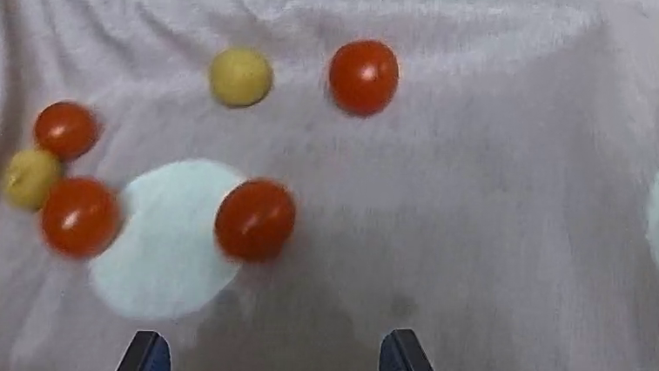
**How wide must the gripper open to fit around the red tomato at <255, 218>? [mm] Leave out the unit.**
26

